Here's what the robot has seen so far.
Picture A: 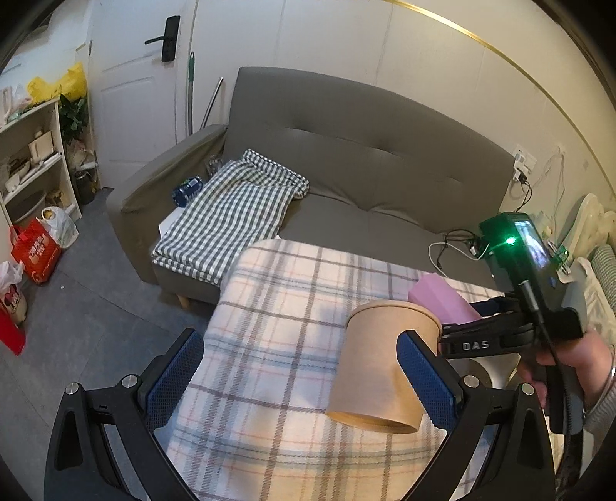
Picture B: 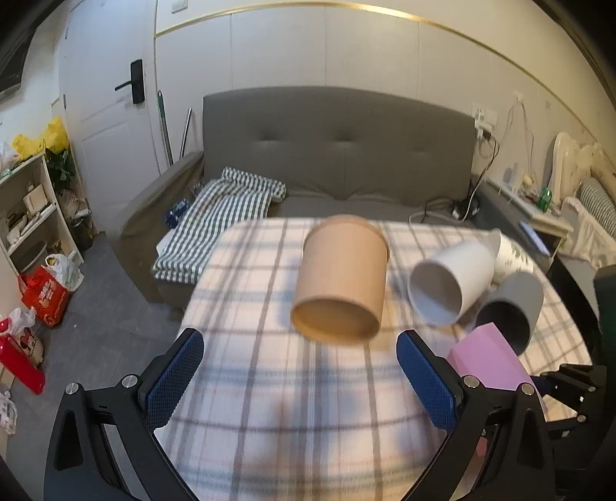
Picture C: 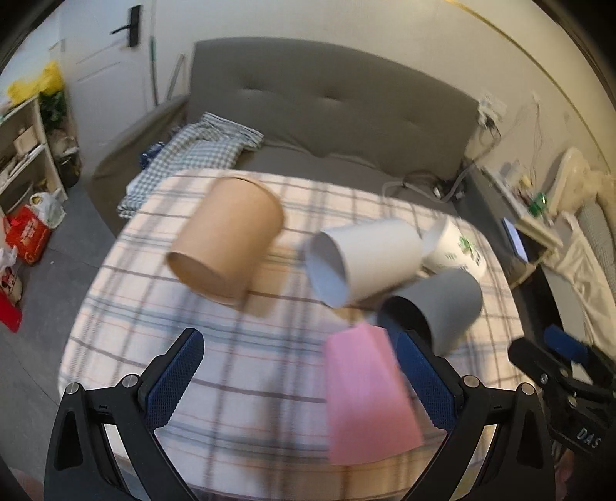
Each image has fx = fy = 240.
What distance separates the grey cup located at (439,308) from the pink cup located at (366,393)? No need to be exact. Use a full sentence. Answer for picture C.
The direct distance between the grey cup located at (439,308) and the pink cup located at (366,393) works out to 9 centimetres.
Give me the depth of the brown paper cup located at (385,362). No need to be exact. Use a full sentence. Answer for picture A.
The range from the camera to the brown paper cup located at (385,362) is 14 centimetres.
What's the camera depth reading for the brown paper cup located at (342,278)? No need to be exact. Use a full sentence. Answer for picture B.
The depth of the brown paper cup located at (342,278) is 17 centimetres.
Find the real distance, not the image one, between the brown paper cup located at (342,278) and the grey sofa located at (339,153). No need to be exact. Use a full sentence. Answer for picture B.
The real-world distance between the brown paper cup located at (342,278) and the grey sofa located at (339,153) is approximately 80 centimetres.
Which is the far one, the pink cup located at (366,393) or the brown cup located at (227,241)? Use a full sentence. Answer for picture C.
Given the pink cup located at (366,393) and the brown cup located at (227,241), the farther one from the lens is the brown cup.
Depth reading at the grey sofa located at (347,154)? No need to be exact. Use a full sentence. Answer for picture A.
The grey sofa located at (347,154) appears at a camera distance of 76 centimetres.
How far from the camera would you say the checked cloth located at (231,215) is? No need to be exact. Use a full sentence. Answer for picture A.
The range from the camera to the checked cloth located at (231,215) is 62 centimetres.
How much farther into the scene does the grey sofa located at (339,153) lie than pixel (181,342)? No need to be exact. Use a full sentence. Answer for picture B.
The distance from the camera to the grey sofa located at (339,153) minus the distance to pixel (181,342) comes out to 74 centimetres.
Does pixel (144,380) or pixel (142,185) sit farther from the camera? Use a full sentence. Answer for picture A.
Looking at pixel (144,380) and pixel (142,185), the one further back is pixel (142,185).
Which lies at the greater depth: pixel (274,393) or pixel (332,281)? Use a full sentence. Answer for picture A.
Of the two, pixel (274,393) and pixel (332,281), the farther is pixel (332,281).
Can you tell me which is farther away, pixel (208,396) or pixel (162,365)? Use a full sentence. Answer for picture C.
Seen from the camera, of pixel (208,396) and pixel (162,365) the further one is pixel (208,396).
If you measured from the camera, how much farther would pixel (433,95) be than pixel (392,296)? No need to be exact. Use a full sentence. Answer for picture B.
Relative to the camera, pixel (433,95) is deeper than pixel (392,296) by 45 centimetres.
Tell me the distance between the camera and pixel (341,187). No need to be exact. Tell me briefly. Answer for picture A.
Pixel (341,187) has a depth from the camera of 83 centimetres.
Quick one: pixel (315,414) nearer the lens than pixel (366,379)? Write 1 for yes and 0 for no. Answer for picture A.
0
